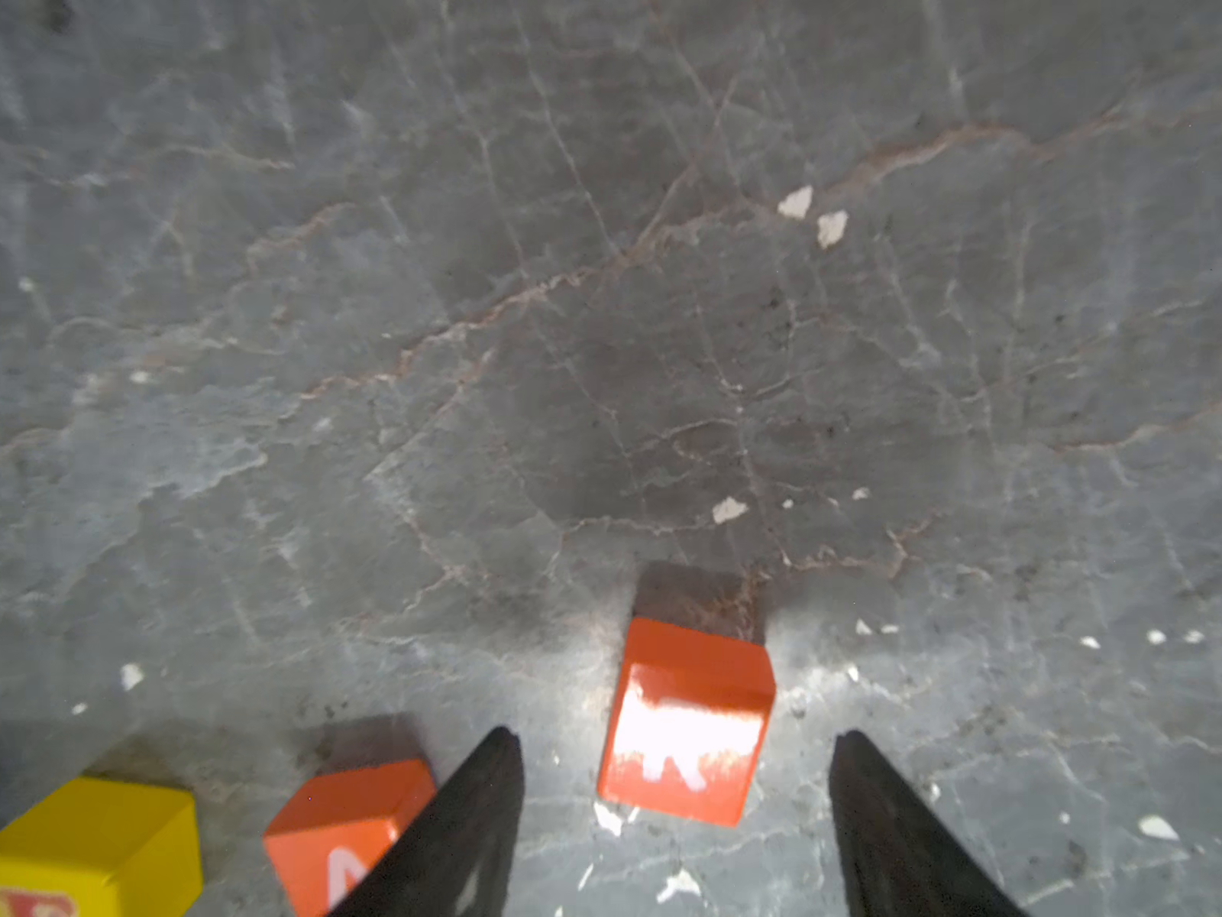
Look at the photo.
viewer distance to the block at 697,685 (centimeters):
9.5
the cube at 350,813 camera depth (centimeters):
10.6
the block at 697,685 width across (centimeters):
2.8
